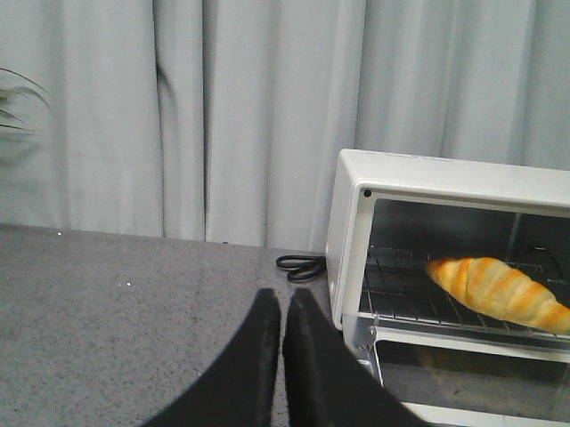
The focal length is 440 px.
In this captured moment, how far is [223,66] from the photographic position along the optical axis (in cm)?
70.1

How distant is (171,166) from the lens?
29.85 inches

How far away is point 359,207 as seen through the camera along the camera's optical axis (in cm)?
46.1

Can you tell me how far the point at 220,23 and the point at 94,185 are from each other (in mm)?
348

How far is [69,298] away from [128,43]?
1.291 ft

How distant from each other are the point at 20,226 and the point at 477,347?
736 mm

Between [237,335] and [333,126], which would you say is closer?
[237,335]

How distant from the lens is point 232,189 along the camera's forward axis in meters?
0.76

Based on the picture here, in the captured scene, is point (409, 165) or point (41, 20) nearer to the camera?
point (409, 165)

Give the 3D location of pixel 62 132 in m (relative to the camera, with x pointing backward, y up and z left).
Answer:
(-0.740, 0.105, 0.372)

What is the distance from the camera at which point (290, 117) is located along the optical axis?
29.00 inches

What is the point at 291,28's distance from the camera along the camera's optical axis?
698 millimetres

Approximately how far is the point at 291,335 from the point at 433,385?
1.439ft

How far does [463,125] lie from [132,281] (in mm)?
570

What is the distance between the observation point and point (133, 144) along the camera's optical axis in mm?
740

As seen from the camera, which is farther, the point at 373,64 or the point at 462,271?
the point at 373,64

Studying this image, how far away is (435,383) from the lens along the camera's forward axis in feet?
1.53

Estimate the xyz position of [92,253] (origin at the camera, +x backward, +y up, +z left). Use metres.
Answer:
(-0.696, -0.090, 0.305)

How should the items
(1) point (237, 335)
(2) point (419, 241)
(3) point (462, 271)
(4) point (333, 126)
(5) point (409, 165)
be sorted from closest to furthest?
1. (1) point (237, 335)
2. (3) point (462, 271)
3. (5) point (409, 165)
4. (2) point (419, 241)
5. (4) point (333, 126)

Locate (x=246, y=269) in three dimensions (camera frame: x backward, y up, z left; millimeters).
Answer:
(-691, -117, 62)

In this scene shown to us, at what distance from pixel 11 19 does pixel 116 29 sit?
0.16 m

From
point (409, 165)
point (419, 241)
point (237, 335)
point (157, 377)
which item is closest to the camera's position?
point (237, 335)

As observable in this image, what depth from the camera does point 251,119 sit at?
72.5cm
